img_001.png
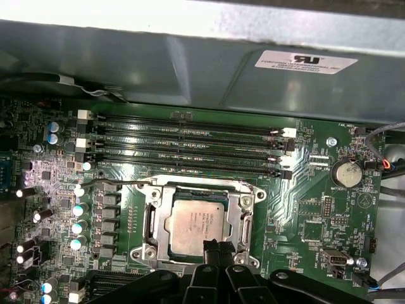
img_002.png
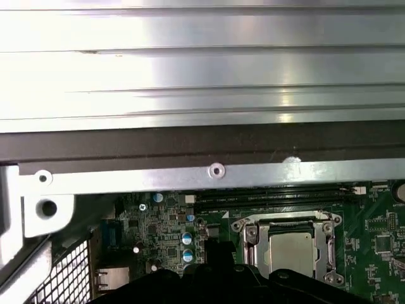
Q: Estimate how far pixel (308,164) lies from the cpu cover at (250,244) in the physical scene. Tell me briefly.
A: Straight-line distance, the cpu cover at (250,244) to pixel (308,164): 6.5 inches.
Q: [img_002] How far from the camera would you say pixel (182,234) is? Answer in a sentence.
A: From where the picture was taken, pixel (182,234) is about 8.7 inches away.
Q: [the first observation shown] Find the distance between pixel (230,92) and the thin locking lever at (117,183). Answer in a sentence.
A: The real-world distance between pixel (230,92) and the thin locking lever at (117,183) is approximately 4.4 inches.
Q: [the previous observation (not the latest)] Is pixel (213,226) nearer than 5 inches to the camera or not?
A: No
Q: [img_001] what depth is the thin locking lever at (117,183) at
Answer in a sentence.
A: The distance between the camera and the thin locking lever at (117,183) comes out to 7.5 inches.
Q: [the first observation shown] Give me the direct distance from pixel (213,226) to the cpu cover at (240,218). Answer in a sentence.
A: Pixel (213,226) and the cpu cover at (240,218) sit about 0.9 inches from each other.
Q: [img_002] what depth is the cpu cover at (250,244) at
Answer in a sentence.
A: The estimated depth of the cpu cover at (250,244) from the camera is 8.7 inches.
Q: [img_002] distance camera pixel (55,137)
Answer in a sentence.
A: The camera depth at pixel (55,137) is 2.8 inches.
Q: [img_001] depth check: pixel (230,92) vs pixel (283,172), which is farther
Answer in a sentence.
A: Seen from the camera, of pixel (230,92) and pixel (283,172) the further one is pixel (283,172).
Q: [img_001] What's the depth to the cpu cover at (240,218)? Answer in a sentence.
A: In camera coordinates, the cpu cover at (240,218) has a depth of 7.6 inches.
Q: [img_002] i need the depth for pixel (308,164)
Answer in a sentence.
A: Relative to the camera, pixel (308,164) sits at a depth of 3.0 inches.
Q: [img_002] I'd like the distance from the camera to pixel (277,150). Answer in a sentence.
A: The photo places pixel (277,150) at a depth of 2.9 inches.
